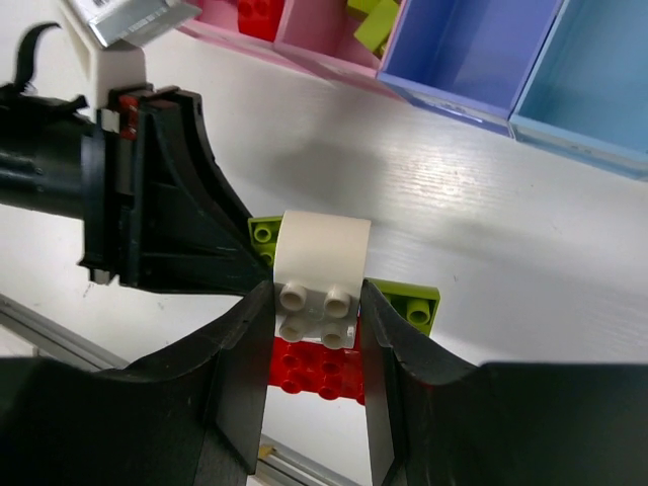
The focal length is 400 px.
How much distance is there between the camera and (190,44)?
1.219 feet

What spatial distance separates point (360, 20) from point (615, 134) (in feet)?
0.59

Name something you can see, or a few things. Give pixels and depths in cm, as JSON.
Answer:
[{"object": "flat yellow-green lego", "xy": [412, 303], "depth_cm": 16.6}, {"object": "white curved lego", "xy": [322, 265], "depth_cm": 13.6}, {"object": "red lego", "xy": [316, 369], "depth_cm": 16.0}, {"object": "light blue bin", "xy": [597, 81], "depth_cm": 23.3}]

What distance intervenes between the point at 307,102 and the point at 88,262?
0.663 ft

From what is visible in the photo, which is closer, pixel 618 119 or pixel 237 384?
pixel 237 384

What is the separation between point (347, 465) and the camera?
1.109 ft

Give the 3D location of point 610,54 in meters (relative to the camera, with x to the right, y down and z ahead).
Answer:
(0.162, -0.108, 0.229)

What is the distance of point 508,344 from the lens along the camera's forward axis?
0.27 m

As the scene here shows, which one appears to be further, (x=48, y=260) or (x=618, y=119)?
(x=48, y=260)

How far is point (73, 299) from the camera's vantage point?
0.49 m

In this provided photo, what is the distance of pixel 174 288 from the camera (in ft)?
0.72

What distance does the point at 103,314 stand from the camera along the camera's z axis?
46.6cm

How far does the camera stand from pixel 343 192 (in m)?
0.32

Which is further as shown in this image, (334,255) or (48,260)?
(48,260)

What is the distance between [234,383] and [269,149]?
281 mm

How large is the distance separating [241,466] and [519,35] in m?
0.28

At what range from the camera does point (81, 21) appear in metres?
0.16

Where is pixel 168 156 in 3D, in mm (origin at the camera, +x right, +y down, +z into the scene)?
(-77, -39, 185)
